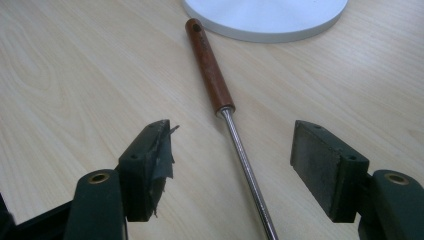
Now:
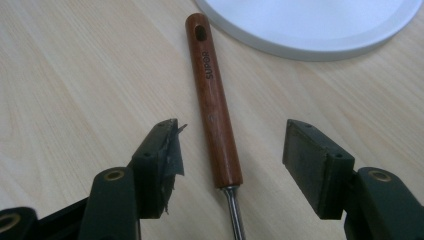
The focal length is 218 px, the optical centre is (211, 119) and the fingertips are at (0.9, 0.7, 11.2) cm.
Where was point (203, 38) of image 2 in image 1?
[199, 29]
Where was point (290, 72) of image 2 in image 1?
[262, 50]
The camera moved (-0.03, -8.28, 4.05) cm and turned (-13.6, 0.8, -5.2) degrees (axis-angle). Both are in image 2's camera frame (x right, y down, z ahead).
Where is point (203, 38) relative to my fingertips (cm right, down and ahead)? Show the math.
Same point in image 1: (199, 29)
Lens distortion: small
With the camera's turn undone = (199, 29) rotated by (13.6, -0.8, 5.2) degrees = (206, -41)
Disparity in y = -41 - 38 = -79 px
Pixels from centre = -41 - 119 = -160 px
Depth = (focal length * move down - pixels from centre * move ahead) / disparity = (218 * (-8.28) - (-160) * 4.05) / (-79) = (-1805.04 - (-648)) / (-79) = -1157.04 / (-79) = 14.6 cm
Right of the camera = (x - centre x) * depth / focal length = (203 - 211) * 14.6 / 218 = -0.5 cm
Down from the camera = (y - centre y) * depth / focal length = (38 - 119) * 14.6 / 218 = -5.4 cm
From the fingertips = (right, down, depth) - fingertips = (-0.5, -5.4, 14.6) - (0.9, 0.7, 11.2) = (-1.4, -6.1, 3.4) cm
Between the fingers? no
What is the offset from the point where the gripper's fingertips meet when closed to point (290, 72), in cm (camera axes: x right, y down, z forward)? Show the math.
Same point in image 1: (262, 50)
Lens distortion: small
With the camera's turn undone = (262, 50) rotated by (13.6, -0.8, 5.2) degrees = (273, -7)
Disparity in y = -7 - 72 = -79 px
Pixels from centre = -7 - 119 = -126 px
Depth = (focal length * move down - pixels from centre * move ahead) / disparity = (218 * (-8.28) - (-126) * 4.05) / (-79) = (-1805.04 - (-510.3)) / (-79) = -1294.74 / (-79) = 16.4 cm
Right of the camera = (x - centre x) * depth / focal length = (290 - 211) * 16.4 / 218 = 5.9 cm
Down from the camera = (y - centre y) * depth / focal length = (72 - 119) * 16.4 / 218 = -3.5 cm
From the fingertips = (right, down, depth) - fingertips = (5.9, -3.5, 16.4) - (0.9, 0.7, 11.2) = (5.0, -4.2, 5.2) cm
Between the fingers? no
